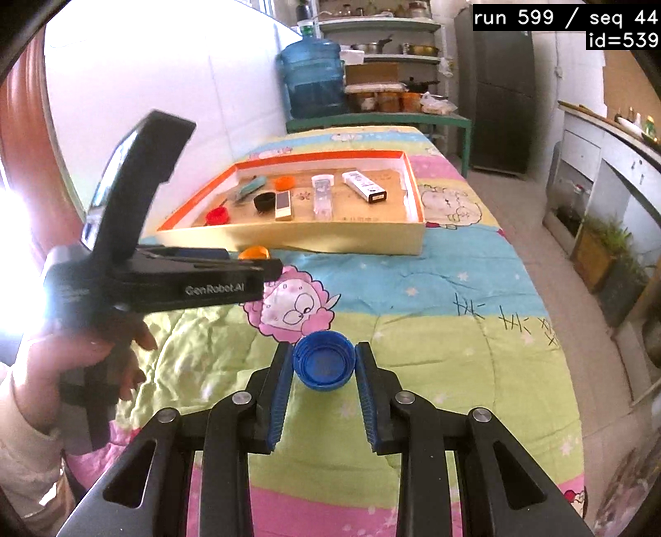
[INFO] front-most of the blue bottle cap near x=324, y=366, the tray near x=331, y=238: the blue bottle cap
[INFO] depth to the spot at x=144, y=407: 5.3 in
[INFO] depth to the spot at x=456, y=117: 32.7 in
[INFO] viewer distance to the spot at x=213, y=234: 9.5 in
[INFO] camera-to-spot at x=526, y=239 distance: 39.9 in
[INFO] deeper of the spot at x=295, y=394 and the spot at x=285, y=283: the spot at x=285, y=283
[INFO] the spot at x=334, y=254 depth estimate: 9.0 in
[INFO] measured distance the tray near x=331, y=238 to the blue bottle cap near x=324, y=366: 5.0 in
